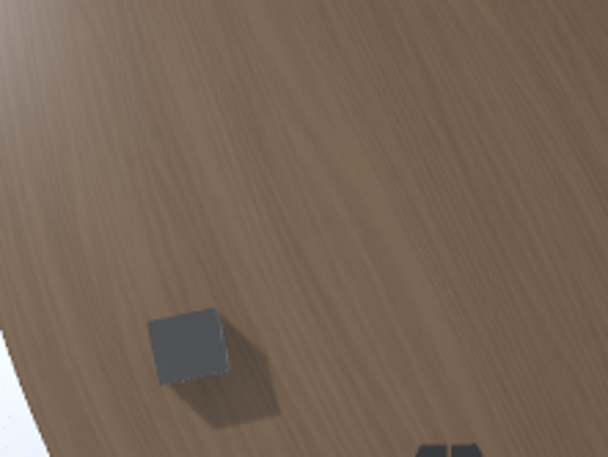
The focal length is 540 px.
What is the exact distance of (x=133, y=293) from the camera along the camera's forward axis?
0.727 feet

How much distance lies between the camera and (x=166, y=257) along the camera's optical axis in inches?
8.92

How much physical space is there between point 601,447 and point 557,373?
0.155 feet

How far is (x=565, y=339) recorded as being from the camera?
231 mm

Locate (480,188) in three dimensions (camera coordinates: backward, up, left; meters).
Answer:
(-0.247, 0.020, -0.084)

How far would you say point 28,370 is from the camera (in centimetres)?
20.9

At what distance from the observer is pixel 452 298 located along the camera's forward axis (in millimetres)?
232

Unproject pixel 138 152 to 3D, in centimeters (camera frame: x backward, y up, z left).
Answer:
(-23.7, 3.4, 7.6)

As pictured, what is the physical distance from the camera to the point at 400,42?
10.40 inches

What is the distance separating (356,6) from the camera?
267 millimetres

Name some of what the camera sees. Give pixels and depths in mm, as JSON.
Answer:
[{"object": "block", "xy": [188, 345], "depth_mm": 203}]

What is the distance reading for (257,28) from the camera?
258mm
